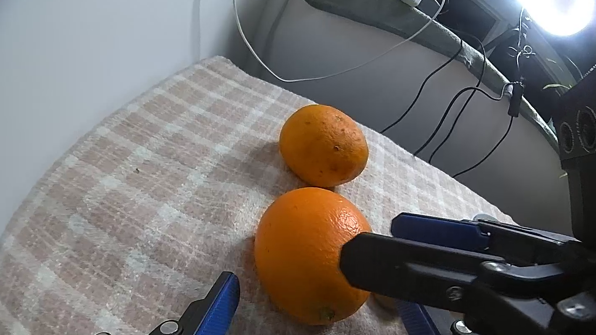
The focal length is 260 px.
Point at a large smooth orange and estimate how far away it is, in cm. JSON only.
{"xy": [301, 232], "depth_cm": 11.1}
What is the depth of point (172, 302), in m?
0.110
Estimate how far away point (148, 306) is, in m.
0.102
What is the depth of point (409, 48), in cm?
36.5
